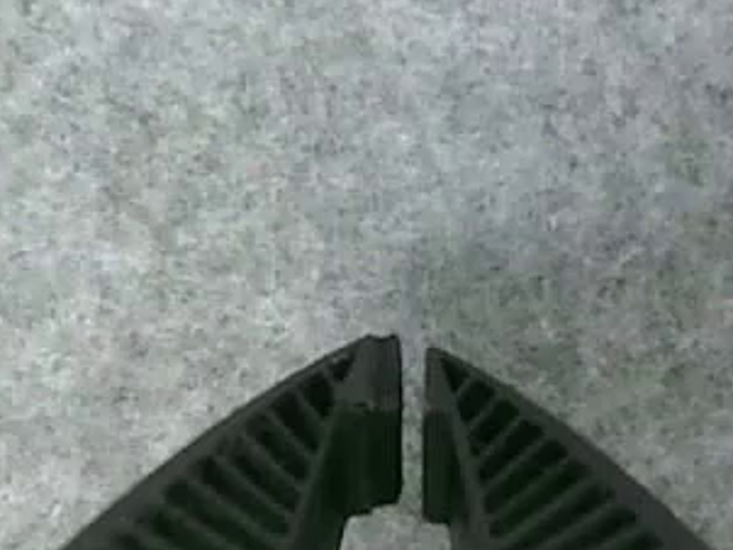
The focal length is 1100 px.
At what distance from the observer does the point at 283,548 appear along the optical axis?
0.325 ft

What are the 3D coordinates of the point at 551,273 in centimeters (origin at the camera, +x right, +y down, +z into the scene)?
(2.3, 0.0, 13.7)

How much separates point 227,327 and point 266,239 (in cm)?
1.2

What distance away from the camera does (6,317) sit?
0.148 m

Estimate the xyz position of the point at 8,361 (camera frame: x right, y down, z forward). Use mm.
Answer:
(-45, 11, 148)

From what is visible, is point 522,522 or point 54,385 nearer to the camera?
point 522,522

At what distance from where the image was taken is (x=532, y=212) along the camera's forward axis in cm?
13.8

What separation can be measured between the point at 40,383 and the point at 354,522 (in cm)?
4.4

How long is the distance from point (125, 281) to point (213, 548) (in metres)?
0.055

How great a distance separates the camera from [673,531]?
9.7cm

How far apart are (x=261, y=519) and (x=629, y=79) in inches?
2.80

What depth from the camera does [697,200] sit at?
13.5 centimetres

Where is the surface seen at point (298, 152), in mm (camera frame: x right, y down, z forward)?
(-9, -16, 143)

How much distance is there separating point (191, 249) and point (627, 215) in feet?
0.184

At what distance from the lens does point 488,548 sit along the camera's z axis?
0.099m

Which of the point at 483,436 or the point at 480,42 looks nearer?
the point at 483,436

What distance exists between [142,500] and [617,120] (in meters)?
0.073

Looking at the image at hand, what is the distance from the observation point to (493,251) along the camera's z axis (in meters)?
0.139

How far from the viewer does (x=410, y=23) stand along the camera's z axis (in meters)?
0.141

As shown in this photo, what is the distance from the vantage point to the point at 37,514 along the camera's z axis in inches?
5.78
